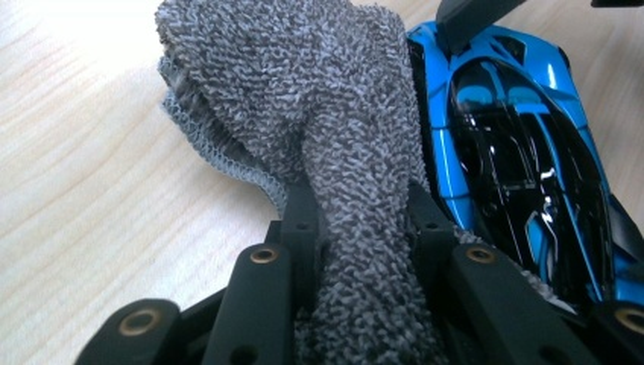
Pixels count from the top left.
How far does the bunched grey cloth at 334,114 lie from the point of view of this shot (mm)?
79
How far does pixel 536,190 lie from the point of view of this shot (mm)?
95
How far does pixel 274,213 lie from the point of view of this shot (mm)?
120
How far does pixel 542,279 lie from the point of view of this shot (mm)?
90
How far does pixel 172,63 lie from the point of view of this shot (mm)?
81
